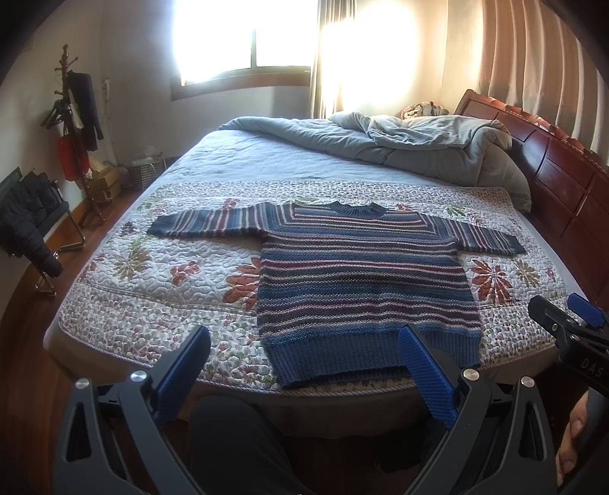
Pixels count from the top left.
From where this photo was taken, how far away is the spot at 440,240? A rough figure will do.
23 in
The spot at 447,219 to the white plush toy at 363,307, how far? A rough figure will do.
No white plush toy in view, so I can't say.
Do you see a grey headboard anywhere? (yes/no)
No
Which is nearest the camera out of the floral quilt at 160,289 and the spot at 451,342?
The spot at 451,342
